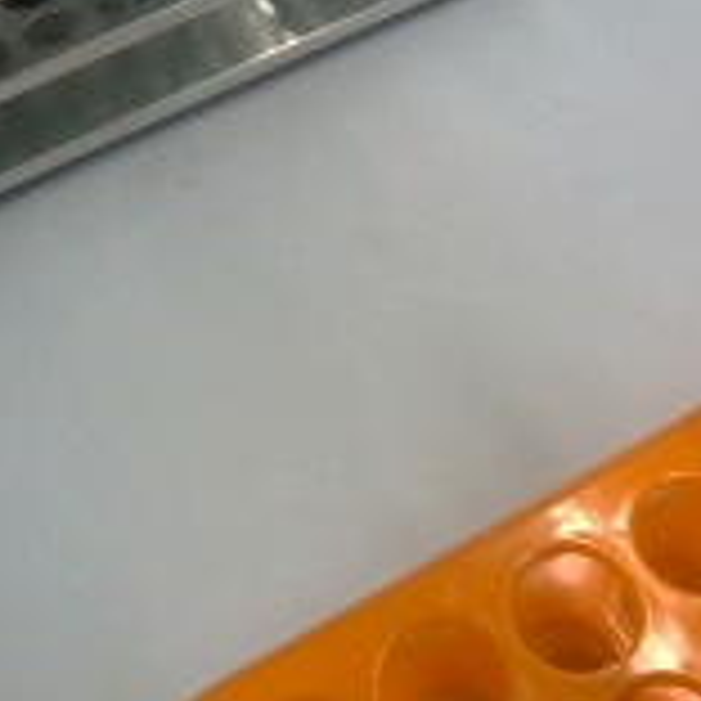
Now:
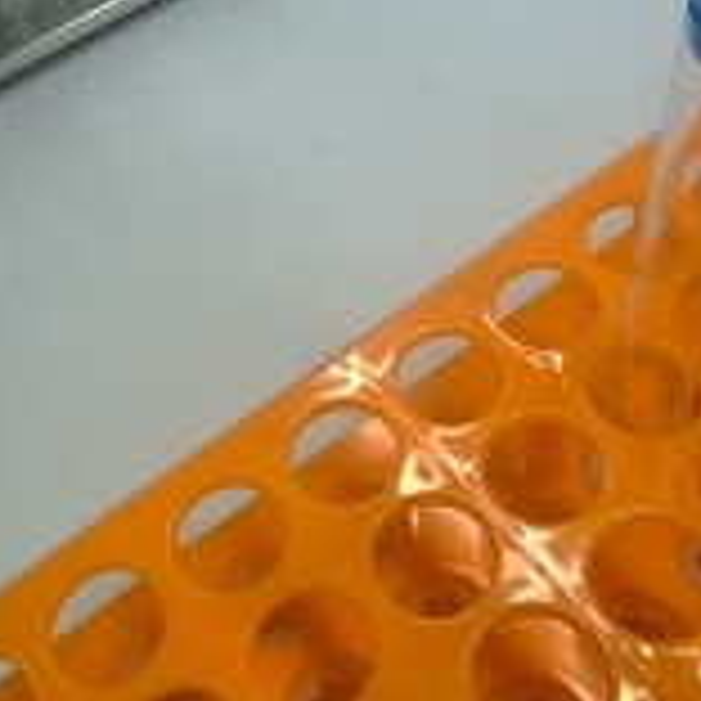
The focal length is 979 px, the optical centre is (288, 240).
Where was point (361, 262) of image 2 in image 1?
[637, 312]
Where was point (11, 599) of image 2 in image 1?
[317, 641]
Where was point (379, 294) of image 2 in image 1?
[658, 348]
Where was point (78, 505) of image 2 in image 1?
[332, 531]
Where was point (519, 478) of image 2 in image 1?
out of view
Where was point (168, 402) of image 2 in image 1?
[427, 435]
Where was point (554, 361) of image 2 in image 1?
out of view
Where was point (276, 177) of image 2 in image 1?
[542, 209]
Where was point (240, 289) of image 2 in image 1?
[504, 325]
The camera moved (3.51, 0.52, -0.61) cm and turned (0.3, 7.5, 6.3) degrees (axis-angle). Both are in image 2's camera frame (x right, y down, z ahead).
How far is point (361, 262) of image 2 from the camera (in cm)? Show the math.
In image 1: (637, 312)
Lens distortion: small
With the camera's turn undone = (637, 312) rotated by (-0.3, -7.5, -6.3) degrees = (504, 284)
Parallax in x = 504 - 361 = 143 px
Pixels from centre = 504 - 288 = 216 px
Depth = (focal length * move right - pixels from centre * move ahead) / parallax = (979 * 3.51 - 216 * (-0.61)) / 143 = (3436.29 - (-131.76)) / 143 = 3568.05 / 143 = 25.0 cm
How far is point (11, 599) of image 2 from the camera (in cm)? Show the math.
In image 1: (317, 641)
Lens distortion: small
With the camera's turn undone = (317, 641) rotated by (-0.3, -7.5, -6.3) degrees = (233, 649)
Parallax in x = 233 - 11 = 222 px
Pixels from centre = 233 - 288 = -55 px
Depth = (focal length * move right - pixels from centre * move ahead) / parallax = (979 * 3.51 - (-55) * (-0.61)) / 222 = (3436.29 - 33.55) / 222 = 3402.74 / 222 = 15.3 cm
